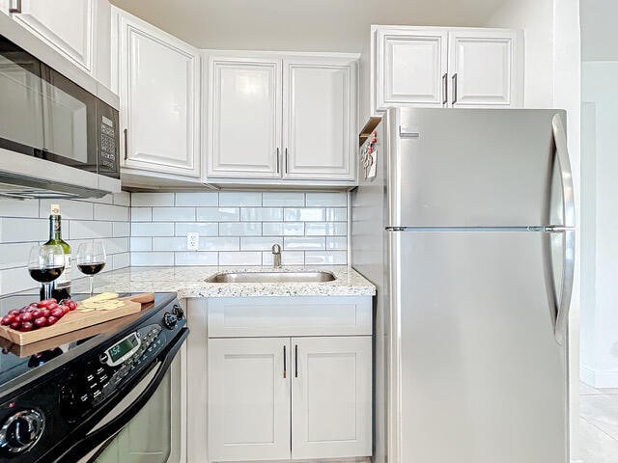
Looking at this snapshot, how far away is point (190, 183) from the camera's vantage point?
194 centimetres

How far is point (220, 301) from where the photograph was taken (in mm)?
1530

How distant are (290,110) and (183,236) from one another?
105cm

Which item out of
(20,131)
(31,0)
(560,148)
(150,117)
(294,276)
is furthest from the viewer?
(294,276)

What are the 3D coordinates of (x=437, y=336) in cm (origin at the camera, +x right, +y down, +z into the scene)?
(50, 41, 134)

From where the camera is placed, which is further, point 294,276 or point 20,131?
point 294,276

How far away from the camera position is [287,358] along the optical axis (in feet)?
5.07

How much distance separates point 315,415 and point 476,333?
0.79m

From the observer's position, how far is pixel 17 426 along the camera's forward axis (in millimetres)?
557

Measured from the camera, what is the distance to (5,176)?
86cm

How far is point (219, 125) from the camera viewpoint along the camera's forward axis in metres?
1.92

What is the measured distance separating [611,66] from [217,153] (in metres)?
2.96

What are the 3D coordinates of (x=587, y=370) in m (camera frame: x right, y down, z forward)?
(2.12, 1.06, 2.62)

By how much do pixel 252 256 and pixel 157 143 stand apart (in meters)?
0.91

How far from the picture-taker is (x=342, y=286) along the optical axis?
153cm

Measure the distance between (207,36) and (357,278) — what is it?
1.60 metres

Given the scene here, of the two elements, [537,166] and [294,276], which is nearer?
[537,166]

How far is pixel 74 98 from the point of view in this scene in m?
1.08

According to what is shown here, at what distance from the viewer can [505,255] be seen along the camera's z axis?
4.37 feet

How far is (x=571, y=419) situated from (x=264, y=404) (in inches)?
52.2

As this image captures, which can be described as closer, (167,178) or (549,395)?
(549,395)

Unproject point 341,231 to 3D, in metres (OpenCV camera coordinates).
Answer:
(0.22, 0.00, 2.30)

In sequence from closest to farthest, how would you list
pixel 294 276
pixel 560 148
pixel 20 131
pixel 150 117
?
pixel 20 131, pixel 560 148, pixel 150 117, pixel 294 276
